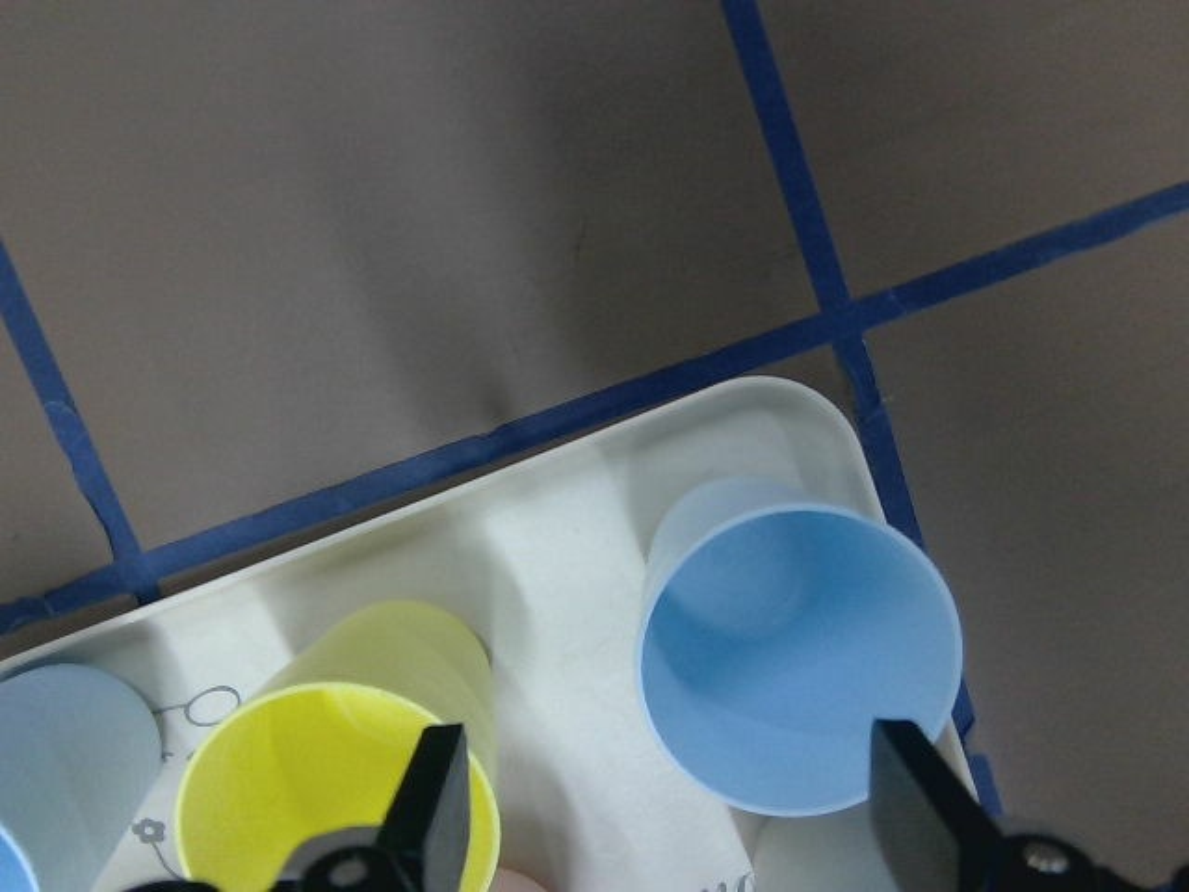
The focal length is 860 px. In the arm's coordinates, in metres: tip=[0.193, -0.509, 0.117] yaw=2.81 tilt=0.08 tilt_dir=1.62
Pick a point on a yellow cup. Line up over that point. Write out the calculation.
Yellow cup: at (344, 792)
Spot straight below the gripper: (628, 565)
Error right in the image ≈ -0.084 m
Error up in the image ≈ -0.055 m
Image right, in the arm's axes = (cos(yaw), sin(yaw)) = (cos(2.81), sin(2.81)) = (-0.946, 0.326)
Image up, in the arm's axes = (-sin(yaw), cos(yaw)) = (-0.326, -0.946)
Move = error right · image right + error up · image up = -0.084 · (-0.946, 0.326) + (-0.055) · (-0.326, -0.946) = (0.097, 0.025) m
Target = tip + move = (0.193, -0.509) + (0.097, 0.025) = (0.290, -0.484) m
Length of the move = √(0.097² + 0.025²) = 0.100 m
Already lined up (within 0.02 m)? 0.100 ≥ 0.02, so no
